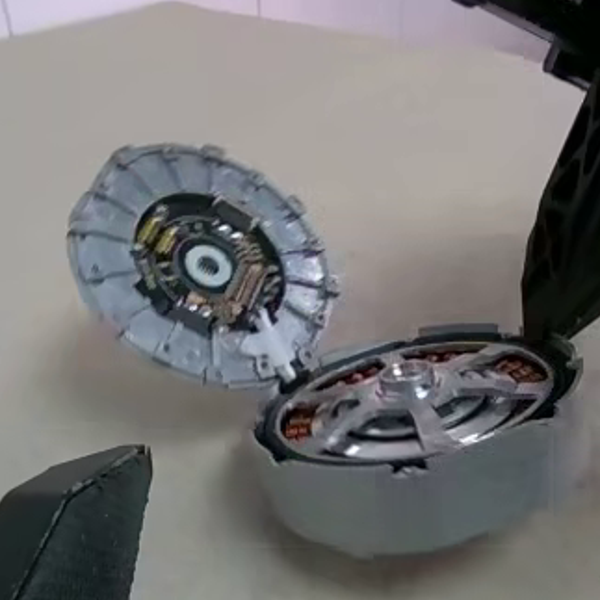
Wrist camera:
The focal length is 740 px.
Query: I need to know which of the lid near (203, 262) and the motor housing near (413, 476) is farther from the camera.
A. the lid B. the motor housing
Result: A
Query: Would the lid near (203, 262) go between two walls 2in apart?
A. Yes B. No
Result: B
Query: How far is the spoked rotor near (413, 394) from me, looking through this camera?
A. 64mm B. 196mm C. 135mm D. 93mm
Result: B
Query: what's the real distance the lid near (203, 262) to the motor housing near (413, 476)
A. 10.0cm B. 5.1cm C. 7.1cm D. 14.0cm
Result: A
